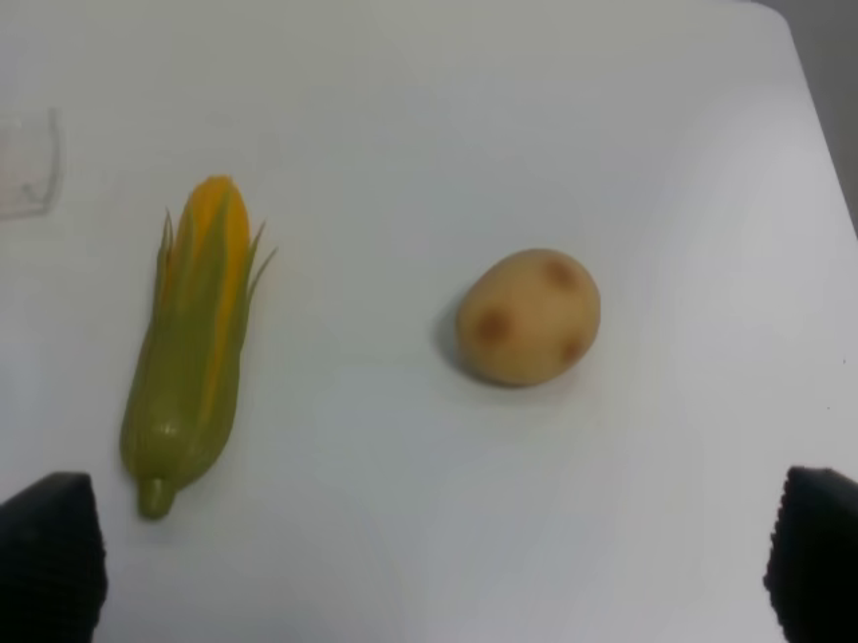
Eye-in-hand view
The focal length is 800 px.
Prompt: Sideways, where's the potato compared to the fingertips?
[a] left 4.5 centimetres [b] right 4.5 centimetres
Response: b

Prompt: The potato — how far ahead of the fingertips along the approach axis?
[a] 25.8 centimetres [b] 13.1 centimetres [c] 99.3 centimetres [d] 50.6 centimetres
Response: a

